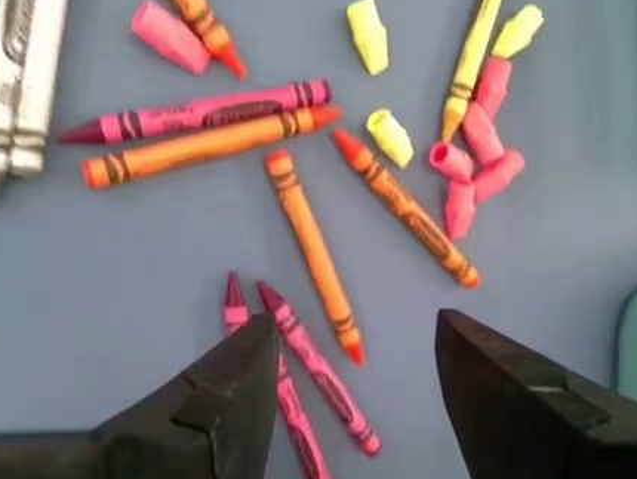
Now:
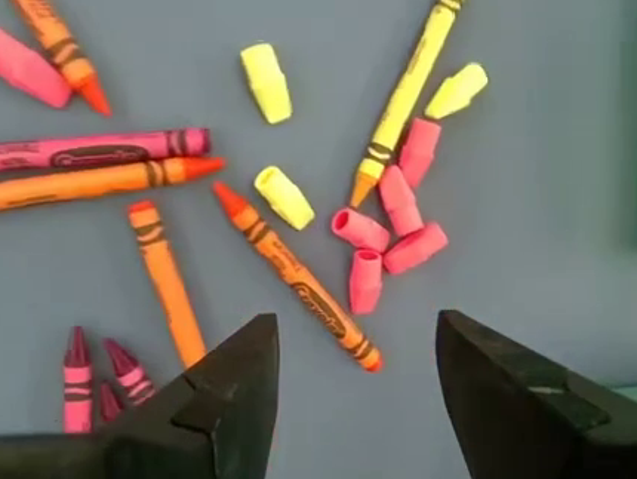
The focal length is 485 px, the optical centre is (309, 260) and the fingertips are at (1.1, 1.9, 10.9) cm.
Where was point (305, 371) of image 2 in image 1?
[417, 293]
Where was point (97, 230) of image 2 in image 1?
[242, 181]
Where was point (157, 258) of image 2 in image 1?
[294, 202]
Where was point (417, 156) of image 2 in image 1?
[492, 92]
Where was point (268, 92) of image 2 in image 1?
[371, 44]
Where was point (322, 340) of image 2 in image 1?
[428, 263]
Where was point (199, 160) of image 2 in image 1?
[322, 109]
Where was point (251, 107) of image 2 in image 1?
[354, 59]
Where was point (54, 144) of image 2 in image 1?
[204, 105]
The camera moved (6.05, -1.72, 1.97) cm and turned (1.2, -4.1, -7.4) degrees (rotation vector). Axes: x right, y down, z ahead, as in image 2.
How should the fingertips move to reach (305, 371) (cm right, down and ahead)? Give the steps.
Same point in image 1: (417, 293)
Lens distortion: small
Corrected for the turn = (417, 293) rotated by (-1.2, 4.1, 7.4) degrees = (448, 320)
Parallax in x = 448 − 305 = 143 px
Pixels from centre = 448 − 309 = 139 px
Depth = (focal length × move right − pixels from centre × move ahead) / parallax = (485 × 6.05 − 139 × 1.97) / 143 = (2934.25 − 273.83) / 143 = 2660.42 / 143 = 18.6 cm
Right of the camera = (x − centre x) × depth / focal length = (305 − 309) × 18.6 / 485 = -0.2 cm
Down from the camera = (y − centre y) × depth / focal length = (371 − 260) × 18.6 / 485 = 4.3 cm
From the fingertips = (right, down, depth) − fingertips = (-0.2, 4.3, 18.6) − (1.1, 1.9, 10.9) = (-1.3, 2.4, 7.7) cm
Between the fingers? no
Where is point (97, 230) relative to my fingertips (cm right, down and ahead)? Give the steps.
Same point in image 1: (242, 181)
Lens distortion: small
Corrected for the turn = (242, 181) rotated by (-1.2, 4.1, 7.4) degrees = (287, 186)
Parallax in x = 287 − 97 = 190 px
Pixels from centre = 287 − 309 = -22 px
Depth = (focal length × move right − pixels from centre × move ahead) / parallax = (485 × 6.05 − (-22) × 1.97) / 190 = (2934.25 − (-43.34)) / 190 = 2977.59 / 190 = 15.7 cm
Right of the camera = (x − centre x) × depth / focal length = (97 − 309) × 15.7 / 485 = -6.9 cm
Down from the camera = (y − centre y) × depth / focal length = (230 − 260) × 15.7 / 485 = -1.0 cm
From the fingertips = (right, down, depth) − fingertips = (-6.9, -1.0, 15.7) − (1.1, 1.9, 10.9) = (-8.0, -2.9, 4.8) cm
Between the fingers? no
